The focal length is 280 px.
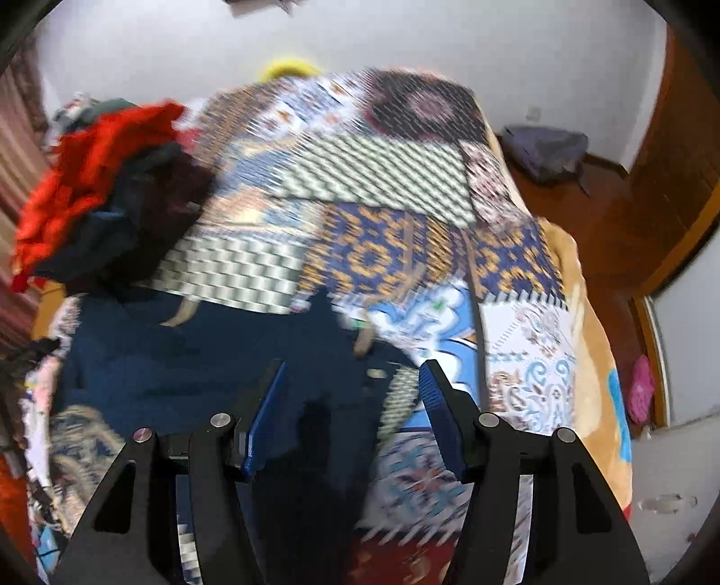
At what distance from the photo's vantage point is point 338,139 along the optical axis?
407 mm

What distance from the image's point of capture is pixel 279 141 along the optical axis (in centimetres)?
41.4

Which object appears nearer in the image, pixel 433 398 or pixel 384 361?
pixel 433 398

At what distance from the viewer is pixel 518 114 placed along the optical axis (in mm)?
1034

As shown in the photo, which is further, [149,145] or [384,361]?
[149,145]

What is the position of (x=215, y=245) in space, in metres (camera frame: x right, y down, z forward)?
(-0.167, -0.066, 0.310)

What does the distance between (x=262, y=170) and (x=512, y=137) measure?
4.027 ft

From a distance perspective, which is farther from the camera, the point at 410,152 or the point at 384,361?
the point at 410,152

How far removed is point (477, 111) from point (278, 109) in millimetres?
411

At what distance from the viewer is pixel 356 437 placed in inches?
5.93

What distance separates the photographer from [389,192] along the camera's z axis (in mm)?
343

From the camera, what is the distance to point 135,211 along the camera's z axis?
9.10 inches

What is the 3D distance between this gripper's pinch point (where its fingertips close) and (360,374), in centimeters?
5.1

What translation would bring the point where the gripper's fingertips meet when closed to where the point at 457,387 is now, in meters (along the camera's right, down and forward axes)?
(0.070, 0.022, 0.040)

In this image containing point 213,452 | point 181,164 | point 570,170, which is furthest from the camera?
point 570,170

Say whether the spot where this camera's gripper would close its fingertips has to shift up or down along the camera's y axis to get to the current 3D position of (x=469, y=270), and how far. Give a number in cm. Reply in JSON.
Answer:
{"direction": "up", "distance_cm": 6.2}

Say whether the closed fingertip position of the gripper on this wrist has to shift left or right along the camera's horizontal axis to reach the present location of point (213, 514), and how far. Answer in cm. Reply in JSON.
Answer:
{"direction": "left", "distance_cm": 3.2}

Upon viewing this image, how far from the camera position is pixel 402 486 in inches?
5.11

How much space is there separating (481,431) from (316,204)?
0.999ft

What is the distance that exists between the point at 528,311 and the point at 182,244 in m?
0.397

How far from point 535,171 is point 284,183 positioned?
1198mm

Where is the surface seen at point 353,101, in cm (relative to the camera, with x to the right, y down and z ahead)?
(0.5, -38.6, 44.6)

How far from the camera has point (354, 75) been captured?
1.515 ft

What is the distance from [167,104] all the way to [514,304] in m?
0.416

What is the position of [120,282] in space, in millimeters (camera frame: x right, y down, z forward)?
(-317, -22, 284)

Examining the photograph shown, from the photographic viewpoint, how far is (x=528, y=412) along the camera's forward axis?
14.2cm

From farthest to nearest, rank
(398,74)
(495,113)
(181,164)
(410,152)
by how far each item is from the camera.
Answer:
(495,113), (398,74), (410,152), (181,164)
